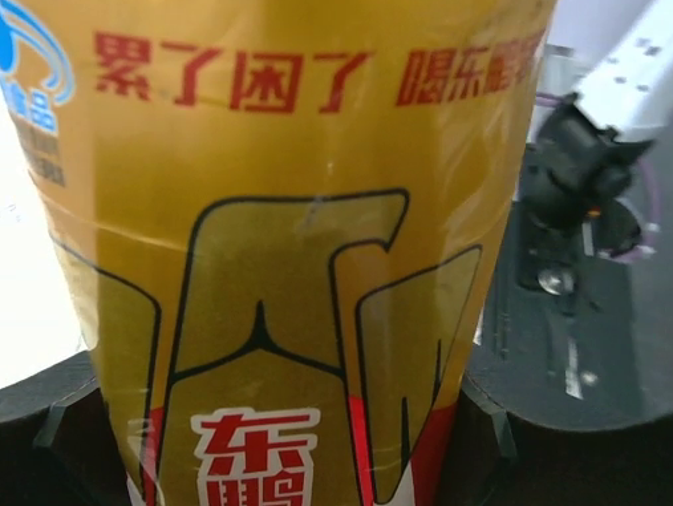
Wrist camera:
<question>Estimate the camera's range to the spot at (x=432, y=9). Use inches. Return JSON.</question>
<answer>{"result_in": 2.0}</answer>
<question>From the camera, how far is the spot at (x=122, y=197)? Use inches. Return JSON.</question>
<answer>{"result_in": 2.2}</answer>
<question>Which is further into the scene, the spot at (x=355, y=359) or the spot at (x=644, y=266)? Return JSON.</question>
<answer>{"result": "spot at (x=644, y=266)"}</answer>
